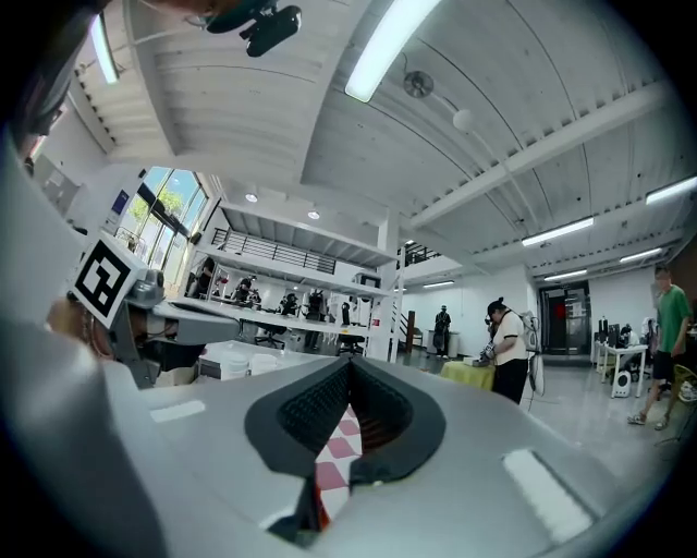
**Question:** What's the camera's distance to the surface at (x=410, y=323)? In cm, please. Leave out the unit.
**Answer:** 472.7

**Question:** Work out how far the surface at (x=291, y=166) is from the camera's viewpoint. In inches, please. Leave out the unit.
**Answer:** 75.2

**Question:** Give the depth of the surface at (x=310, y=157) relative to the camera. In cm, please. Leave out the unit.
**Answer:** 174.5

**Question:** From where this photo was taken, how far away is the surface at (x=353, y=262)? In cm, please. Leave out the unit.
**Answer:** 217.8

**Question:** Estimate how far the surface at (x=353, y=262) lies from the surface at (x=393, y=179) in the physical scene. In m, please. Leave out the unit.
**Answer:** 1.224

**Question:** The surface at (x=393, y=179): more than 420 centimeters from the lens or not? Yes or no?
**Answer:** no

